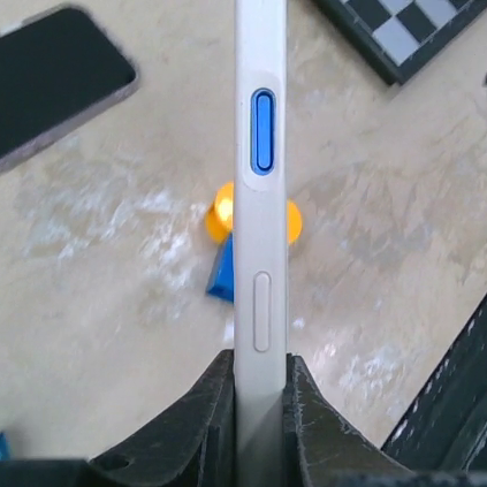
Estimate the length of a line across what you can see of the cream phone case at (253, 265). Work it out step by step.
True size ≈ 1.2 cm
Edge pixels: (234, 265), (287, 265)
Size in the image = 287 - 234 = 53 px
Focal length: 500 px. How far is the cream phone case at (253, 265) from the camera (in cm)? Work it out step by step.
Depth = focal length × true size / size in the image = 500 × 1.2 / 53 = 11.3 cm
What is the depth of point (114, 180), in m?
0.34
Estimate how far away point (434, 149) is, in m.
0.45
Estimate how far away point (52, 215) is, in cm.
31.8
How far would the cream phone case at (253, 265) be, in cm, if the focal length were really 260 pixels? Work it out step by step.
Depth = focal length × true size / size in the image = 260 × 1.2 / 53 = 5.9 cm
